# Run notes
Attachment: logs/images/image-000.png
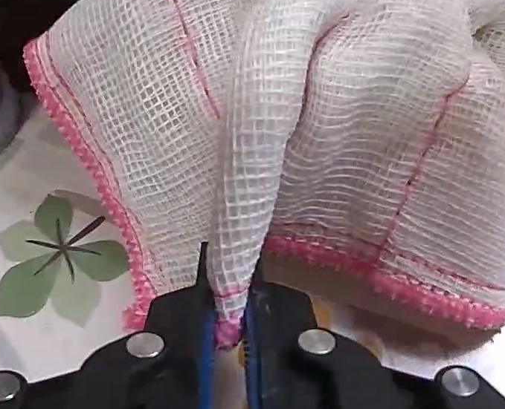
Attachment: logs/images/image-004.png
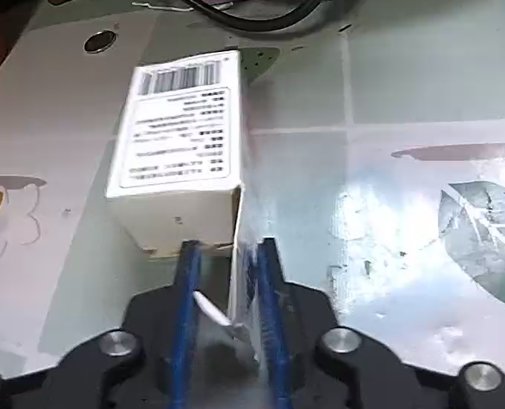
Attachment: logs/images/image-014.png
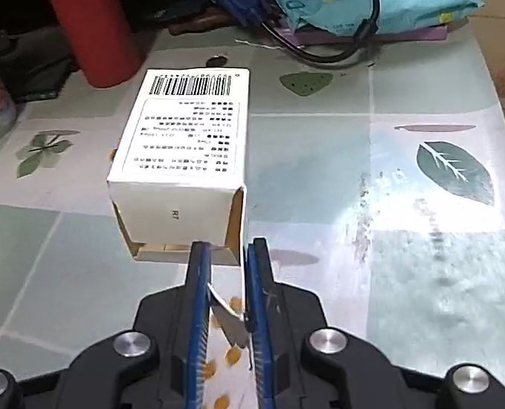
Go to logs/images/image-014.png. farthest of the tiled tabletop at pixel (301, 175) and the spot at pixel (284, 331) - the tiled tabletop at pixel (301, 175)
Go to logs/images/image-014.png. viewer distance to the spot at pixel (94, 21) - 34.4 cm
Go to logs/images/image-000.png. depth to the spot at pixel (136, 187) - 12.2 cm
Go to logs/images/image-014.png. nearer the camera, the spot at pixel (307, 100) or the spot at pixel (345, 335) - the spot at pixel (345, 335)
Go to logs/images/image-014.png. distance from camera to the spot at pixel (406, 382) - 7.7 cm
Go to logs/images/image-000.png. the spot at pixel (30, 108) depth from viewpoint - 19.4 cm
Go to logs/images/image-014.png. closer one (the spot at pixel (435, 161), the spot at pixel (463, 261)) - the spot at pixel (463, 261)
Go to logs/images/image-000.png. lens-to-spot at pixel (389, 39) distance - 9.9 cm
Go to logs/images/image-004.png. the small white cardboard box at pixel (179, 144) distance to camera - 12.8 cm
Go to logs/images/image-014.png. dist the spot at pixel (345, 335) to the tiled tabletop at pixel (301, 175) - 20.7 cm
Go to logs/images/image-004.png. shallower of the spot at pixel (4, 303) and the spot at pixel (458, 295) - the spot at pixel (458, 295)
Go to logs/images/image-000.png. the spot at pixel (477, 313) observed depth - 10.2 cm
